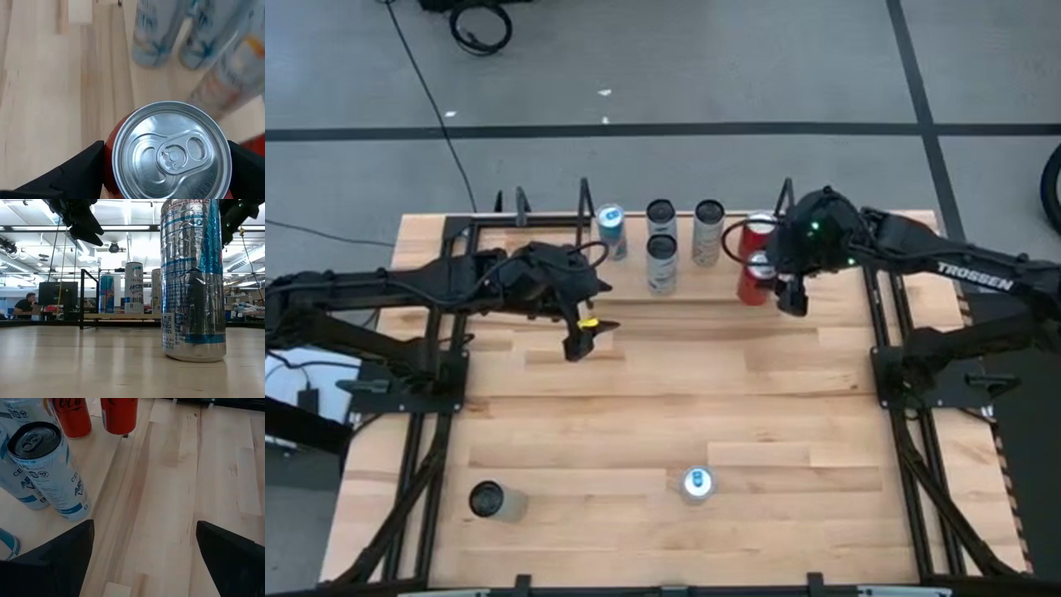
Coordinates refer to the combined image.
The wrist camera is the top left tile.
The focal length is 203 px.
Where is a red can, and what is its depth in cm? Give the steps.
Position in the image: (169, 164)
Endpoints: (110, 163), (231, 163)
Size in the image = 231 - 110 = 121 px
Physical size ≈ 5.4 cm
Distance from the camera = focal length · physical size / size in the image = 203 · 5.4 / 121 = 9.1 cm
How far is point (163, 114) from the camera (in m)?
0.103
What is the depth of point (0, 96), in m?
0.291
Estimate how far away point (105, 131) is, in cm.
30.1
